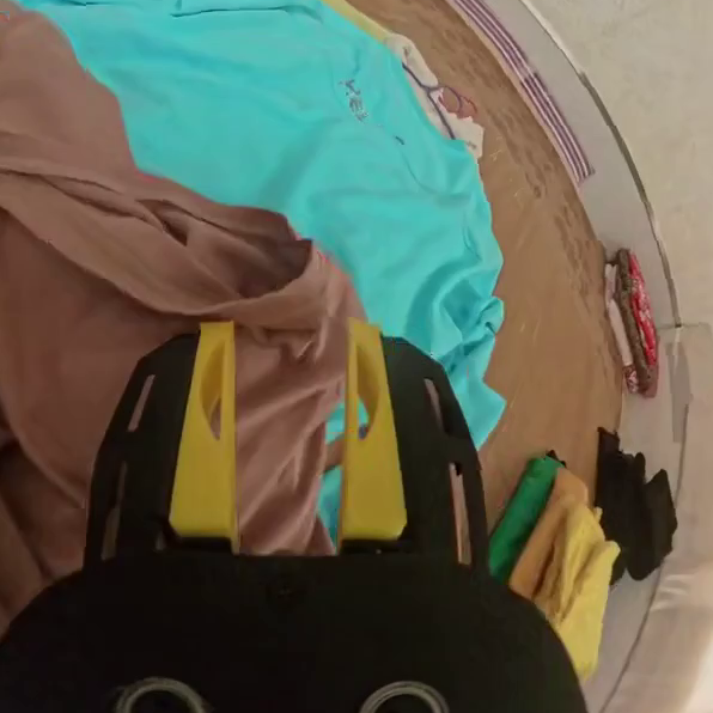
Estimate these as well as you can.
The depth of the spot at pixel (321, 32) is 31 cm.
distance from the spot at pixel (525, 538) to the spot at pixel (572, 292) is roughly 74 cm
Of the spot at pixel (572, 292) and the spot at pixel (189, 150), the one sitting further away is the spot at pixel (572, 292).
The z-distance from the camera to the spot at pixel (525, 538) is 41 cm.
The estimated depth of the spot at pixel (163, 438) from the camera is 7 cm.
Along the camera's viewing axis, the spot at pixel (365, 495) is 7 cm out.
The spot at pixel (140, 500) lies at a distance from the spot at pixel (189, 150) of about 23 cm.
The actual distance between the spot at pixel (163, 438) and the spot at pixel (365, 495) is close to 5 cm.
